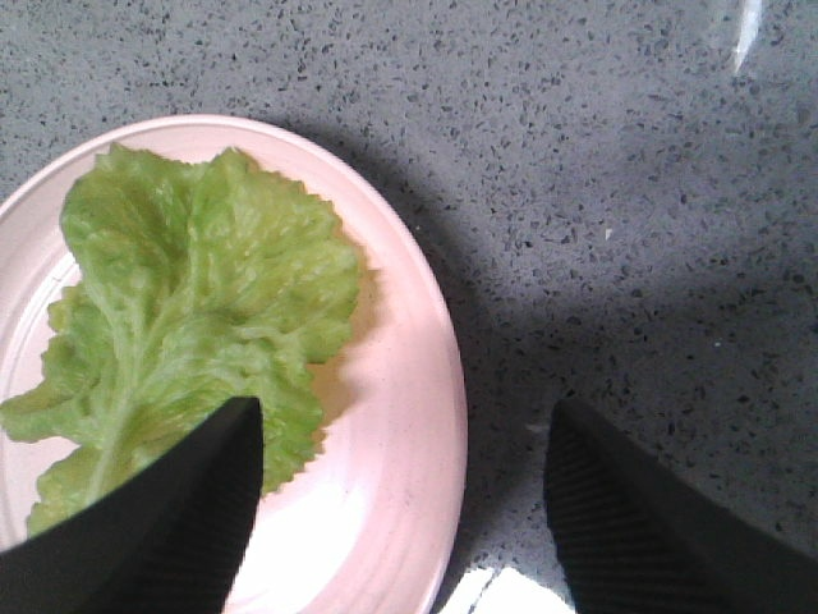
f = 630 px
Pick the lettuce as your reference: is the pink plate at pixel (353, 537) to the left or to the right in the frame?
right
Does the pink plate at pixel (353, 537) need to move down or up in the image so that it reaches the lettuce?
up
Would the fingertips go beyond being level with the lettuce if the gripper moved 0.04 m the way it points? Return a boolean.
false
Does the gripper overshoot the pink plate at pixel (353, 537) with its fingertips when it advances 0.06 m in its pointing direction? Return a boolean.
true
